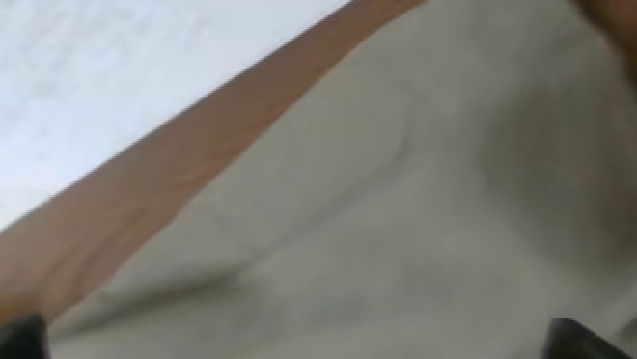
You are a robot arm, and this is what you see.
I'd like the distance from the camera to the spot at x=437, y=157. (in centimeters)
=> Around 24.0 centimeters.
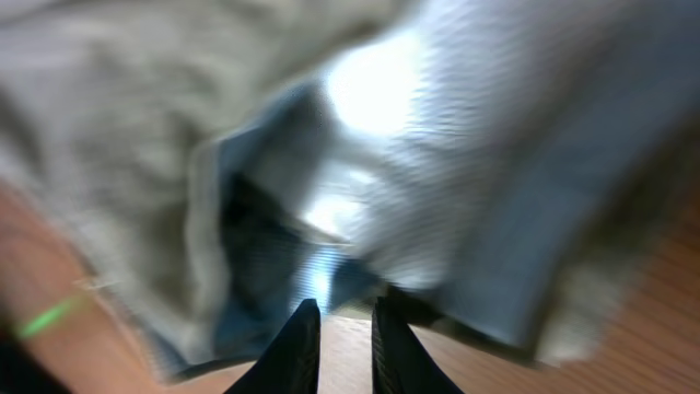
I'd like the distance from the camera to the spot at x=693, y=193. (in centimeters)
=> Around 8.3 centimeters.
